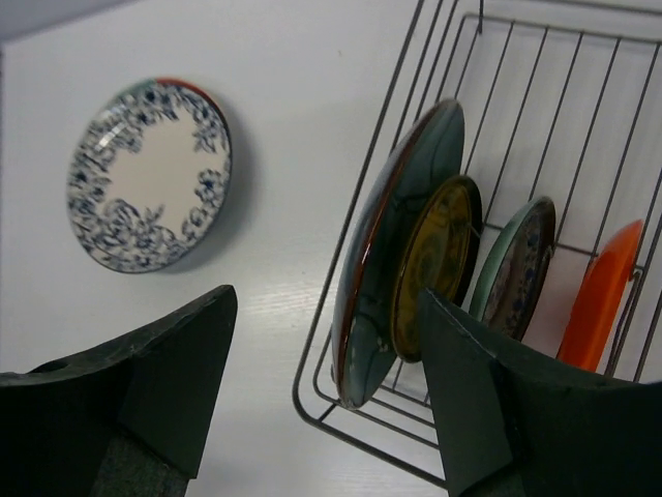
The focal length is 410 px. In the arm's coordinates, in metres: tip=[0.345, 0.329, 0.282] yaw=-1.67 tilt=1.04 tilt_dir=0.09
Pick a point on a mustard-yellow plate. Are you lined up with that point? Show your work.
Mustard-yellow plate: pixel (442, 249)
Going straight down, the gripper lands at: (366, 299)
Offset right in the picture ≈ 0.030 m
Offset up in the picture ≈ 0.040 m
Picture right, in the arm's axes = (cos(yaw), sin(yaw)) = (cos(-1.67), sin(-1.67)) = (-0.099, -0.995)
Picture up, in the arm's axes = (-sin(yaw), cos(yaw)) = (0.995, -0.099)
Move = offset right × picture right + offset up × picture up = 0.030 × (-0.099, -0.995) + 0.040 × (0.995, -0.099) = (0.037, -0.034) m
Target = tip + move = (0.345, 0.329) + (0.037, -0.034) = (0.382, 0.295) m
Length of the move = √(0.037² + (-0.034)²) = 0.050 m
Lined up (within 0.02 m)? 0.050 ≥ 0.02, so no
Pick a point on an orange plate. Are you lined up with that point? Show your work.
Orange plate: pixel (607, 274)
Going straight down, the gripper lands at: (366, 299)
Offset right in the picture ≈ 0.130 m
Offset up in the picture ≈ 0.015 m
Picture right, in the arm's axes = (cos(yaw), sin(yaw)) = (cos(-1.67), sin(-1.67)) = (-0.099, -0.995)
Picture up, in the arm's axes = (-sin(yaw), cos(yaw)) = (0.995, -0.099)
Move = offset right × picture right + offset up × picture up = 0.130 × (-0.099, -0.995) + 0.015 × (0.995, -0.099) = (0.002, -0.131) m
Target = tip + move = (0.345, 0.329) + (0.002, -0.131) = (0.347, 0.198) m
Length of the move = √(0.002² + (-0.131)²) = 0.131 m
Lined up (within 0.02 m)? 0.131 ≥ 0.02, so no
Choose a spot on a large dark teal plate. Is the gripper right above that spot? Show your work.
Large dark teal plate: pixel (426, 157)
Going straight down, the gripper lands at: (366, 299)
Offset right in the picture ≈ 0.031 m
Offset up in the picture ≈ 0.076 m
Picture right, in the arm's axes = (cos(yaw), sin(yaw)) = (cos(-1.67), sin(-1.67)) = (-0.099, -0.995)
Picture up, in the arm's axes = (-sin(yaw), cos(yaw)) = (0.995, -0.099)
Move = offset right × picture right + offset up × picture up = 0.031 × (-0.099, -0.995) + 0.076 × (0.995, -0.099) = (0.073, -0.038) m
Target = tip + move = (0.345, 0.329) + (0.073, -0.038) = (0.418, 0.291) m
Length of the move = √(0.073² + (-0.038)²) = 0.082 m
Lined up (within 0.02 m)? 0.082 ≥ 0.02, so no
